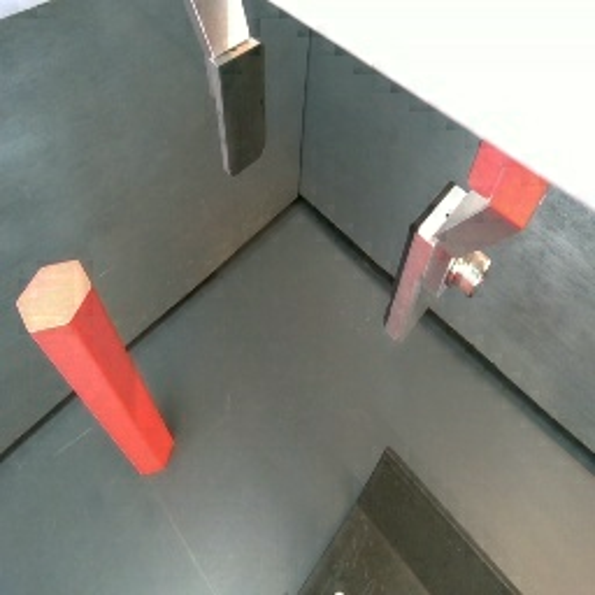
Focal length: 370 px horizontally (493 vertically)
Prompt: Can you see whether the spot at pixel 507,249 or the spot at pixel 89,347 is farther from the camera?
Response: the spot at pixel 507,249

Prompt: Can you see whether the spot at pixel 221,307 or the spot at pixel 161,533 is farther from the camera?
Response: the spot at pixel 221,307

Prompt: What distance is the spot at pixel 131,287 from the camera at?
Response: 322 mm

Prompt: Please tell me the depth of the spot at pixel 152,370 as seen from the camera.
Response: 320 mm

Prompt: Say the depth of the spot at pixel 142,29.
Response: 321 mm

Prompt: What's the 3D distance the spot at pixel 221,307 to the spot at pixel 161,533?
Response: 154 mm

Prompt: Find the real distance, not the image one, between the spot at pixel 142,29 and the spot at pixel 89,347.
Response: 248 mm

